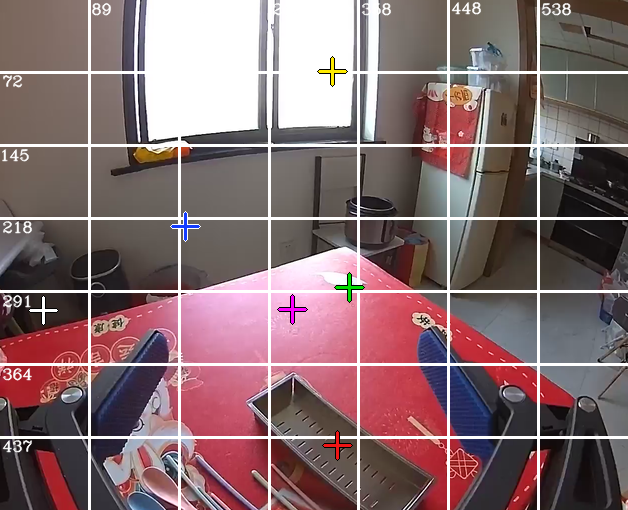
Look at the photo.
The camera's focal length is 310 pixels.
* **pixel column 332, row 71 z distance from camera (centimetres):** 160.9
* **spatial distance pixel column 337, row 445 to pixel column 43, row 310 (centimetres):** 130.1
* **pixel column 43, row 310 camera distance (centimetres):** 92.5
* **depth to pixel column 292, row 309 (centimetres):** 68.0
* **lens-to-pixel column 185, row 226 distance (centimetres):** 134.3
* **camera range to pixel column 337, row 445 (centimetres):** 39.5
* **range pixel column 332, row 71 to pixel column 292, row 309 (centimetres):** 153.8
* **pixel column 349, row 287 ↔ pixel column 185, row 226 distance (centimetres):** 91.7
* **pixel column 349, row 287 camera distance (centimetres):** 76.6
